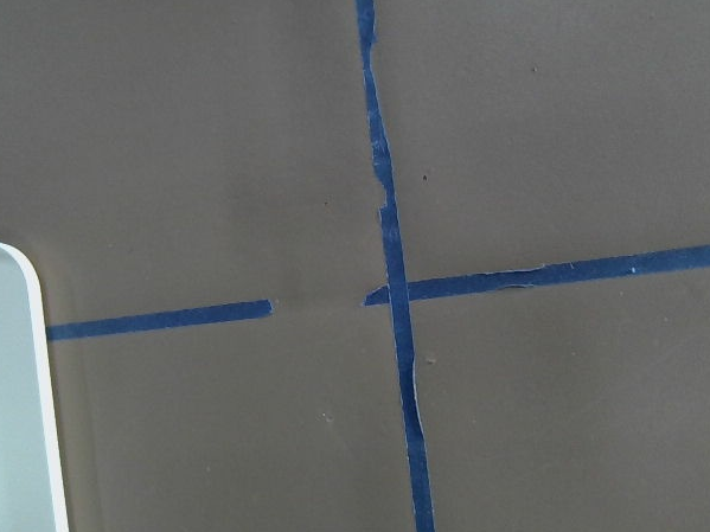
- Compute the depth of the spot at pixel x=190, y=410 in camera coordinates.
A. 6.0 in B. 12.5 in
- B
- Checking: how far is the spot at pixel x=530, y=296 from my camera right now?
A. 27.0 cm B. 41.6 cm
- A
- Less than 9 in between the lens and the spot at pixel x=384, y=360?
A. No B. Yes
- A
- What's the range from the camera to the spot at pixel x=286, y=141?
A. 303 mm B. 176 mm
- A
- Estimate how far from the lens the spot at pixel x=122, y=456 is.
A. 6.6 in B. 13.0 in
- B
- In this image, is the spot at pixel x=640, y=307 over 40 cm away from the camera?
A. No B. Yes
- A
